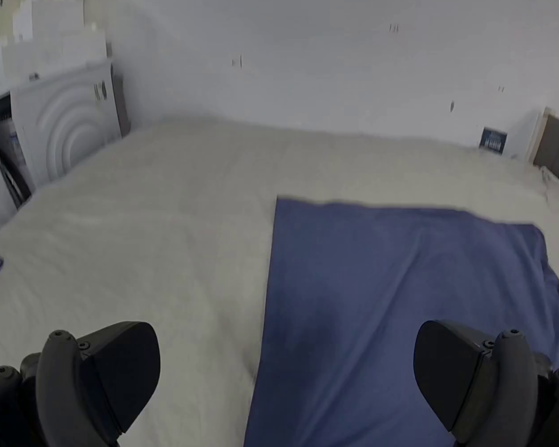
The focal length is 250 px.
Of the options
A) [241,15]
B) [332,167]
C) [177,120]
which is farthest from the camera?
[177,120]

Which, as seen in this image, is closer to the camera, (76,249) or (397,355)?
(397,355)

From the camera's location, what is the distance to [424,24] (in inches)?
27.01

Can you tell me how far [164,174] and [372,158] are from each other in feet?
2.067

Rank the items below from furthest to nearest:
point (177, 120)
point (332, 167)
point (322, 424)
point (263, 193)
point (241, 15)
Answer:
point (177, 120) > point (241, 15) > point (332, 167) > point (263, 193) > point (322, 424)

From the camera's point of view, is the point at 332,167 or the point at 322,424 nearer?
the point at 322,424

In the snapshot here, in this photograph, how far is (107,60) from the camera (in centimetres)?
79.3

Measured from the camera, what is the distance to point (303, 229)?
470 millimetres

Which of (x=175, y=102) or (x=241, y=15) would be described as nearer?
(x=241, y=15)

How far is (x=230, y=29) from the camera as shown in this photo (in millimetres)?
815

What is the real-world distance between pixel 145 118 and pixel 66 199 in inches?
30.20

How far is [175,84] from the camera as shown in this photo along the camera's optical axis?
0.984 m

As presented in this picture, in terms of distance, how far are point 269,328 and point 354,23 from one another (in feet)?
3.460

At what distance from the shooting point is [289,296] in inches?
14.15

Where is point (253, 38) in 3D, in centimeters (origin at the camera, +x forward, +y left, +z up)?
(83.4, 11.1, 74.4)

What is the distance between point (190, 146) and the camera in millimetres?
762

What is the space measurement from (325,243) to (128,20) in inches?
51.54

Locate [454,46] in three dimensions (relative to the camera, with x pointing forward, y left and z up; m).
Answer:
(0.713, -0.742, 0.736)

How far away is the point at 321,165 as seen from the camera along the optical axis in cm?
69.3

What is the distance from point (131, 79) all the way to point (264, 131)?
77.2 cm

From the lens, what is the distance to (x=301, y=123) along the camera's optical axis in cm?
103.8

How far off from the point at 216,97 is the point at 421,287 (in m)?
1.059

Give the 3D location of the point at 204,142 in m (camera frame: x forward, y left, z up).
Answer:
(0.799, 0.257, 0.268)
